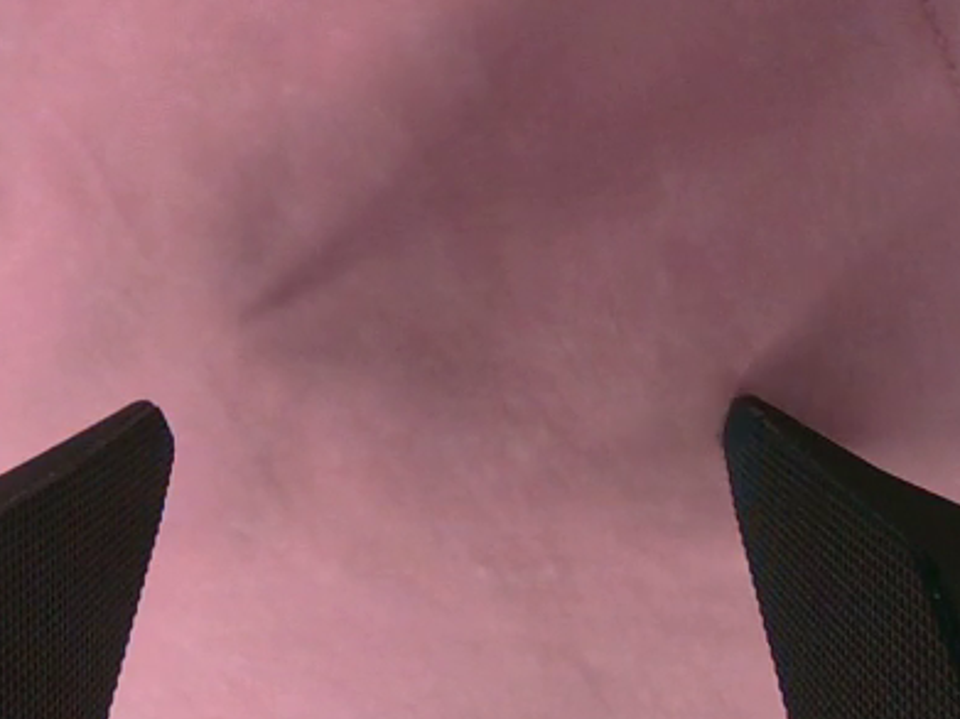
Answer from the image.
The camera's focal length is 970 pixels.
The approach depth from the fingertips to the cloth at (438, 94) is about 2.9 centimeters.
